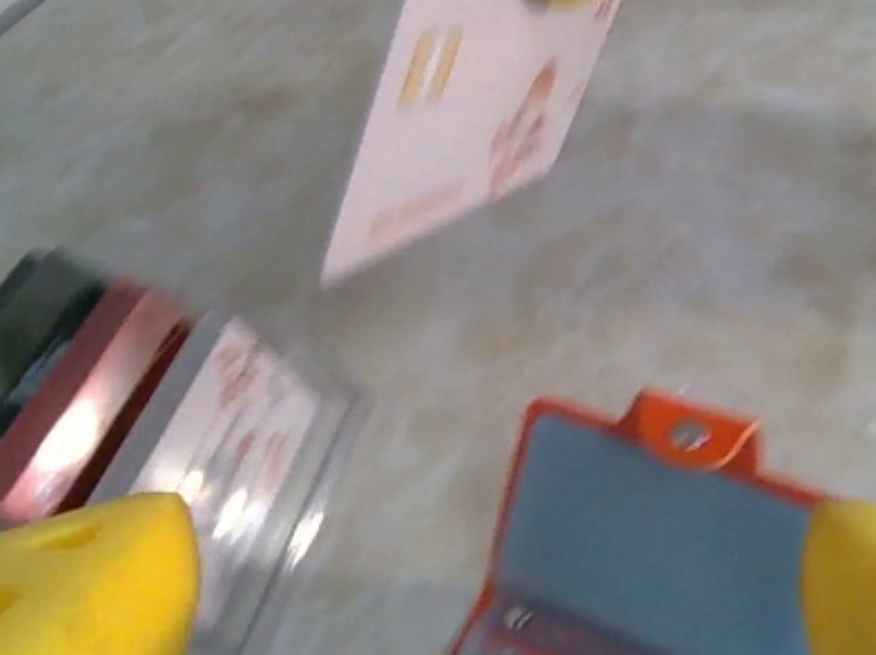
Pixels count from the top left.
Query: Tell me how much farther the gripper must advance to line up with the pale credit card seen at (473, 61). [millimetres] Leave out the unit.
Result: 44
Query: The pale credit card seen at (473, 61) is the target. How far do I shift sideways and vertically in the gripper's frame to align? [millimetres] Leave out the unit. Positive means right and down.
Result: (-3, -40)
